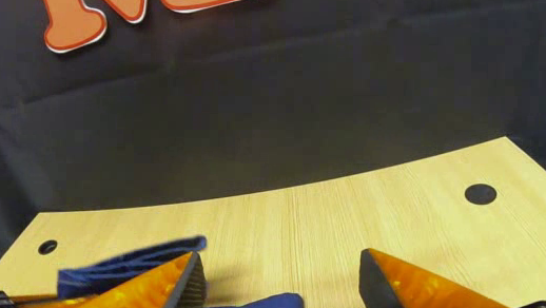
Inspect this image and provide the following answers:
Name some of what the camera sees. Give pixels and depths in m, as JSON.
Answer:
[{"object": "pale wooden table", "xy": [332, 230], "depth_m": 0.496}]

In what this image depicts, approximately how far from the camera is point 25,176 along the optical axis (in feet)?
2.048

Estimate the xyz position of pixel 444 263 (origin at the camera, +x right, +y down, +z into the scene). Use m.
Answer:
(0.222, 0.170, 0.384)

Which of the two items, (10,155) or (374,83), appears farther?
(10,155)

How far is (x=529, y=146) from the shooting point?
1.796 ft

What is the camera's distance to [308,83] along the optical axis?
461 mm

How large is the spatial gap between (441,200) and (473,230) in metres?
0.086

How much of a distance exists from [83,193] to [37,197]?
172 mm

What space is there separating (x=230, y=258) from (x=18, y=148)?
507mm

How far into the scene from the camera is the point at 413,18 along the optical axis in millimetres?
387

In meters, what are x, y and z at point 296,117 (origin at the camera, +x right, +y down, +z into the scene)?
(0.036, -0.061, 0.503)

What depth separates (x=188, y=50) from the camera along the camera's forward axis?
0.423m

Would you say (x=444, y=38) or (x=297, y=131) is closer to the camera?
(x=444, y=38)

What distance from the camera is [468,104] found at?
48.7 centimetres

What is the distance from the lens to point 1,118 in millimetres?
510

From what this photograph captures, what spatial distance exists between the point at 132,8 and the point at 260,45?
0.601ft

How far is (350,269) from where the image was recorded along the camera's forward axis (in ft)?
1.385
